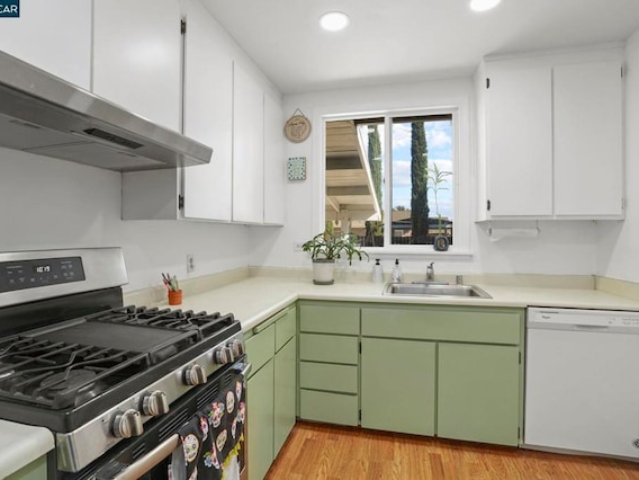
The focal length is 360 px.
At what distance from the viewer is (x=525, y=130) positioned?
2.36m

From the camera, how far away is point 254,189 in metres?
2.39

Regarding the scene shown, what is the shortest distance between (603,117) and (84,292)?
296cm

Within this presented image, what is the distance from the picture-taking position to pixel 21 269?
44.4 inches

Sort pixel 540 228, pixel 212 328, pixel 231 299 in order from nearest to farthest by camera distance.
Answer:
pixel 212 328 < pixel 231 299 < pixel 540 228

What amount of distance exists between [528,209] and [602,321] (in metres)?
0.76

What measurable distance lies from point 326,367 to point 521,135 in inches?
76.7

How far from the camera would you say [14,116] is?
88cm

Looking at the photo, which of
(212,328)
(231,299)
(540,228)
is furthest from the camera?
(540,228)

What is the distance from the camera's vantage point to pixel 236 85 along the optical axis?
2108 mm

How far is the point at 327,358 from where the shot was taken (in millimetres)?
2274

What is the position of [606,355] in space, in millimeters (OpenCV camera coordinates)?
(1559, 626, 2003)

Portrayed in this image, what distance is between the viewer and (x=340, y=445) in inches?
84.8

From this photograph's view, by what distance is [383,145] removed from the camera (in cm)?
301

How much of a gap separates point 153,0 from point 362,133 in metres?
1.98

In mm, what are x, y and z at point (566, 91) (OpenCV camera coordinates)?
(1552, -932, 2314)

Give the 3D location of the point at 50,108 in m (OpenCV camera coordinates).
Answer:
(-0.65, -0.32, 0.85)

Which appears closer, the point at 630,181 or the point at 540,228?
the point at 630,181

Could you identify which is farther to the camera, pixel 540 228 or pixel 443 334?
pixel 540 228

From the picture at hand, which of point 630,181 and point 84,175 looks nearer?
point 84,175

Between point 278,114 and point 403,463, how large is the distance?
8.41ft

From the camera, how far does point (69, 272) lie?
128 cm

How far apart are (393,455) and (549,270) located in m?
1.66
